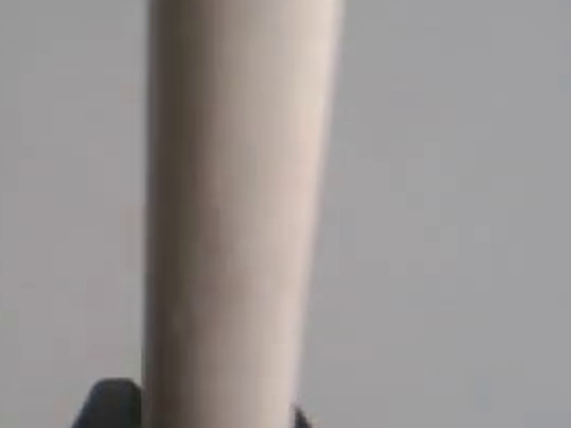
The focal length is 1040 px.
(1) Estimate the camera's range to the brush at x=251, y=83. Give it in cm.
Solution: ~6.5 centimeters
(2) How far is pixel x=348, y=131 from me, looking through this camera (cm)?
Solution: ~46.2 centimeters
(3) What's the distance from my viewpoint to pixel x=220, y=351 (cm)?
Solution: ~7.4 centimeters
